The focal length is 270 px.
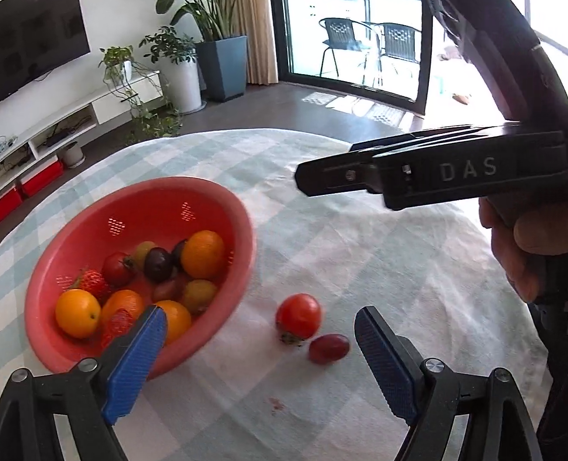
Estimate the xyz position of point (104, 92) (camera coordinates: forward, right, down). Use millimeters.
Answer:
(1352, -1179, -954)

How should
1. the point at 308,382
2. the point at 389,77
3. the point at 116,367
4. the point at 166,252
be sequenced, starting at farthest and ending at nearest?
the point at 389,77, the point at 166,252, the point at 308,382, the point at 116,367

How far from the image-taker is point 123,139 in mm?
1678

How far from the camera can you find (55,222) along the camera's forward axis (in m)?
0.304

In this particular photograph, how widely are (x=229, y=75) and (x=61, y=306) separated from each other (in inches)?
89.46

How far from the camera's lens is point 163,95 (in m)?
1.677

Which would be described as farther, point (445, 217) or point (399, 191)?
point (445, 217)

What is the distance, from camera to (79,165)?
1.469m

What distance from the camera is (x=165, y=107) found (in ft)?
6.018

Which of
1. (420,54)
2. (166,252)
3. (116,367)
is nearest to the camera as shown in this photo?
(116,367)

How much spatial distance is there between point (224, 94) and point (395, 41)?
5.159 feet

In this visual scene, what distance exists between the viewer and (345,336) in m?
0.175

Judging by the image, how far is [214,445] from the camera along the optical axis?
0.132 m

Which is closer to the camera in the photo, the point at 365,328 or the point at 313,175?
the point at 365,328

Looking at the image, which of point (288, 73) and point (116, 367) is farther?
point (288, 73)

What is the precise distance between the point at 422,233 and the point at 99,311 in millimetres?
309

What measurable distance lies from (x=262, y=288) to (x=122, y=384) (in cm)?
16.6

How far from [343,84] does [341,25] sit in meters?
0.639

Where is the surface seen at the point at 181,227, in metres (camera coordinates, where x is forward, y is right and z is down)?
(0.246, -0.098, -0.003)

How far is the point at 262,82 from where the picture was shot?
2373mm

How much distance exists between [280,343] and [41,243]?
0.363 meters

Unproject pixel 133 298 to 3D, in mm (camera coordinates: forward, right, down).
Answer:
(176, -112, 51)

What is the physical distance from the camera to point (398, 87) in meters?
2.033
